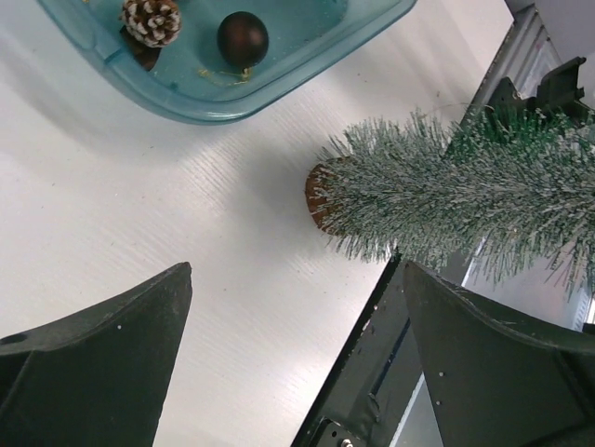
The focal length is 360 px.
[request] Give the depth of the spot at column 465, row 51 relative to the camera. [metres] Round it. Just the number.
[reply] 0.57
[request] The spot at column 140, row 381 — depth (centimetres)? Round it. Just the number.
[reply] 10
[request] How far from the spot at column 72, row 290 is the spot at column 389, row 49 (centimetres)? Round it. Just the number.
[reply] 45
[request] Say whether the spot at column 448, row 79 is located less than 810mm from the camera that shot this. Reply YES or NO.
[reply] YES
